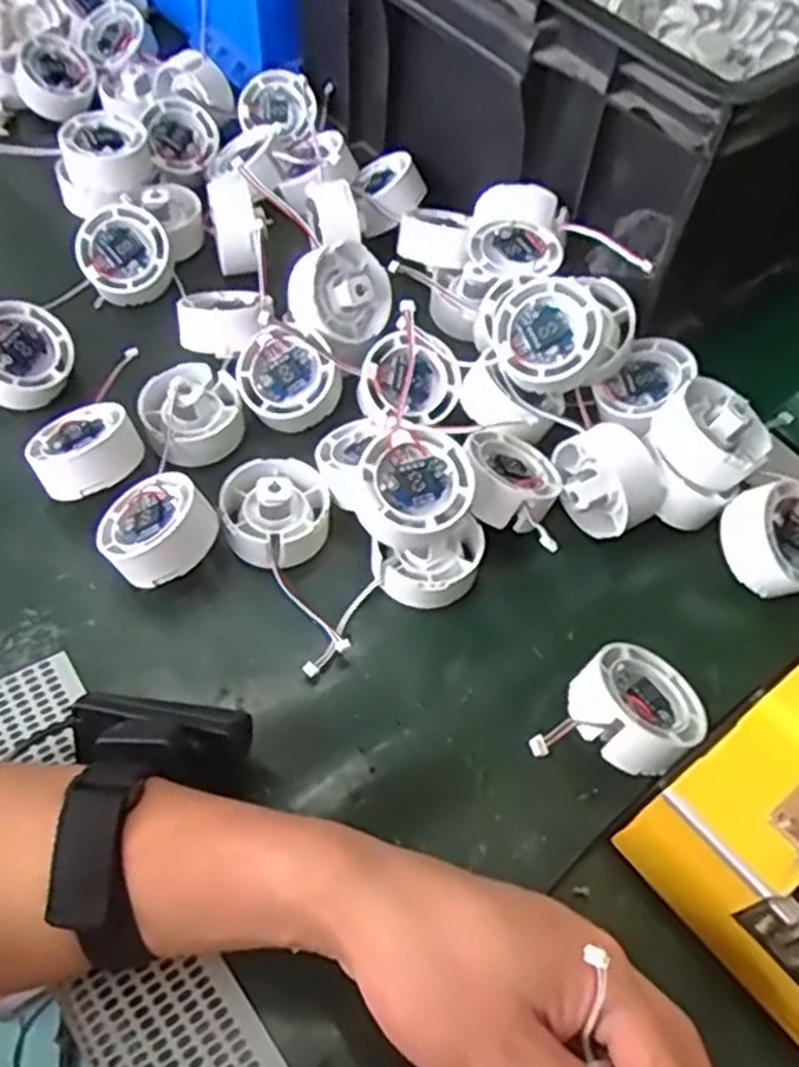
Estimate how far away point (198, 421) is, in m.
0.45
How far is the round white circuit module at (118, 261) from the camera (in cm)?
52.3
